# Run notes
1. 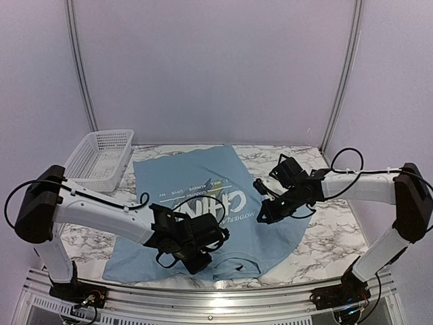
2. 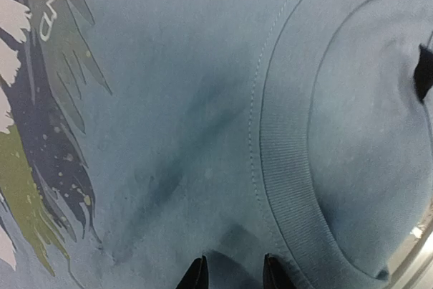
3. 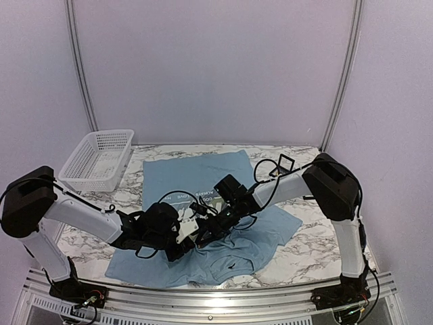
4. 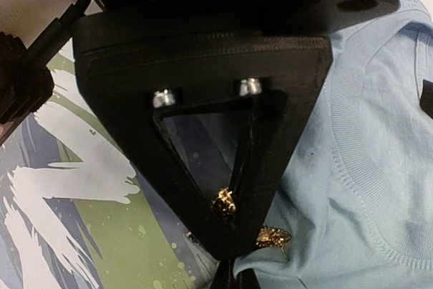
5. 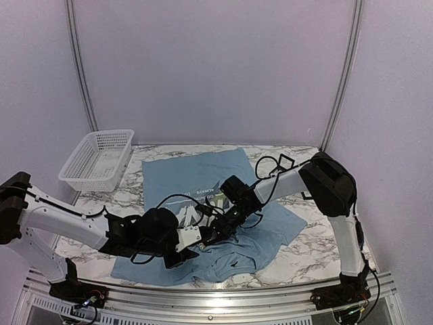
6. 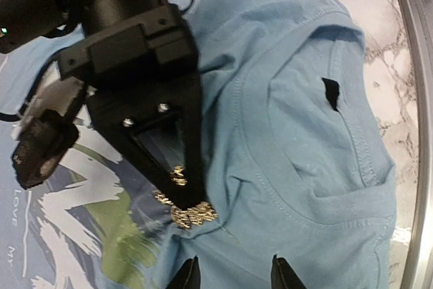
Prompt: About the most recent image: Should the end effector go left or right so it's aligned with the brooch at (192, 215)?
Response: Left

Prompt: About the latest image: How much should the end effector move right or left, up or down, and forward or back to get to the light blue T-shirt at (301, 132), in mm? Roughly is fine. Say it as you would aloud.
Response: Right by forty-three millimetres / up by thirty millimetres / forward by eighty millimetres

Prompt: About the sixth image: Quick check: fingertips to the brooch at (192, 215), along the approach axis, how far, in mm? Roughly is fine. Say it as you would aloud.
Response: Fifty-two millimetres

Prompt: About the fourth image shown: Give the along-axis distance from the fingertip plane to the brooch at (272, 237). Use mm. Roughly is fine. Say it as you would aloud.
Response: Seven millimetres

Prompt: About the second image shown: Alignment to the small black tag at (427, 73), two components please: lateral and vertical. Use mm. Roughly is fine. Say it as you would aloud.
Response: Right by ninety-three millimetres / up by eighty-one millimetres

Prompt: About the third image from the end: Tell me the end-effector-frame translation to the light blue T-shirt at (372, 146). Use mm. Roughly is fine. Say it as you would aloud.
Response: Right by seventy-one millimetres / up by forty millimetres / forward by thirty-seven millimetres

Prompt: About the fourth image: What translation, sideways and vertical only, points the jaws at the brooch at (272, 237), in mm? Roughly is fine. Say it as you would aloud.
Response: Right by fifteen millimetres / up by twelve millimetres

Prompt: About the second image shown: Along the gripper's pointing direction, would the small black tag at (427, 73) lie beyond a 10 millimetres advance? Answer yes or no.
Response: Yes

